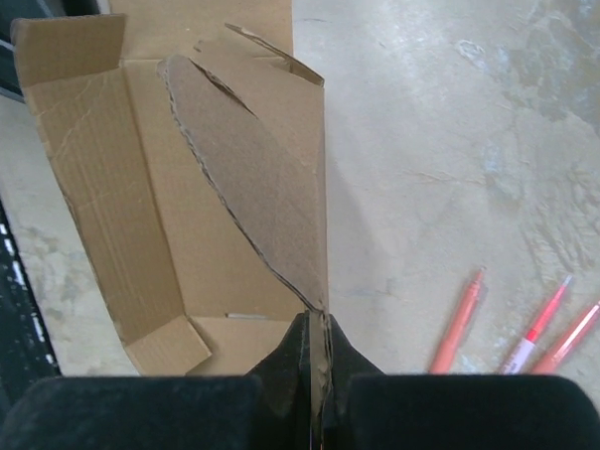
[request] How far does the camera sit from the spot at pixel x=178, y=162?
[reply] I'd say 246 mm.
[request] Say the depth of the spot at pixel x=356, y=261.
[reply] Roughly 310 mm.
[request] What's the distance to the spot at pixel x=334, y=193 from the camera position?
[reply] About 313 mm.
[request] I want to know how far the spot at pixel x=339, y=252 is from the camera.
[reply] 311 mm, roughly.
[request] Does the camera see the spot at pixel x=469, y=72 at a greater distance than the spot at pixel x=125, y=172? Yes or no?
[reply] yes
